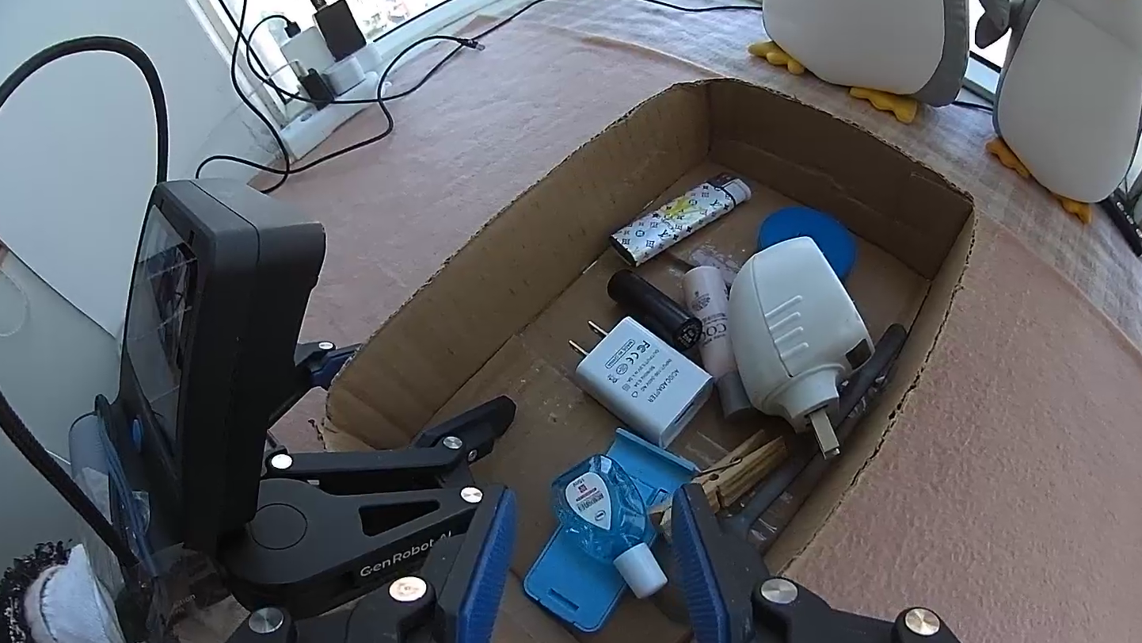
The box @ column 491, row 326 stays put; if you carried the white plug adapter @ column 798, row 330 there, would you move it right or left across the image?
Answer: Left
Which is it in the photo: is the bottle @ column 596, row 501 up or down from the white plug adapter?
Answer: Down
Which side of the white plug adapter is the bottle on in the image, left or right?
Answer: Left
